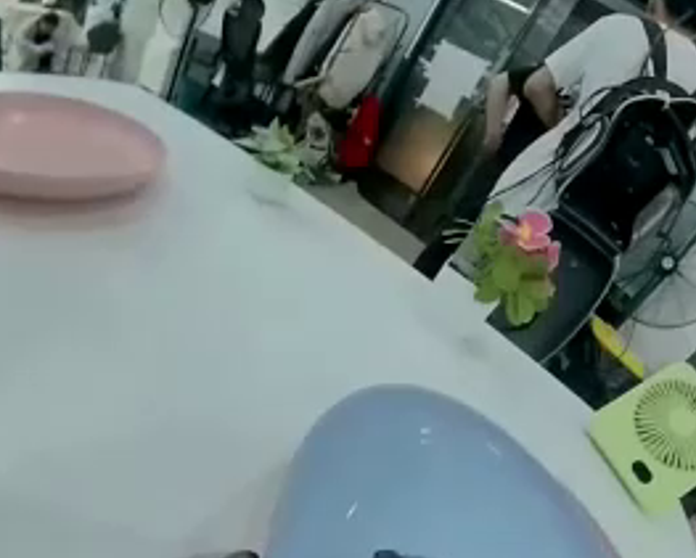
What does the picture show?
A white table holds a pink dish, a glossy blue rounded object and a small green fan, with a person and assorted equipment in the background.

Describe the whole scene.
The view is tilted over a white tabletop with a pink oval dish on the left and a glossy blue rounded object at the bottom. Along the table's right side are a pink flower with green leaves and a light green fan. Behind the table, a person in a light top leans over in a cluttered room.

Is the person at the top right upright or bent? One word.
Bent

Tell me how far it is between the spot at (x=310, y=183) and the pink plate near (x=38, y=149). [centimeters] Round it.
The real-world distance between the spot at (x=310, y=183) and the pink plate near (x=38, y=149) is approximately 340cm.

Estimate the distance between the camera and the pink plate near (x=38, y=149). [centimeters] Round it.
Relative to the camera, the pink plate near (x=38, y=149) sits at a depth of 35cm.

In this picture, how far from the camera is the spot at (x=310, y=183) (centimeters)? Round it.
The z-distance from the camera to the spot at (x=310, y=183) is 367cm.

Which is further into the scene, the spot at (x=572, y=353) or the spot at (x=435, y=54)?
In this photo, of the spot at (x=572, y=353) and the spot at (x=435, y=54), the more distant one is the spot at (x=435, y=54).

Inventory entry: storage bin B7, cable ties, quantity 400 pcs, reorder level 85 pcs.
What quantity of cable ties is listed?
400 pcs

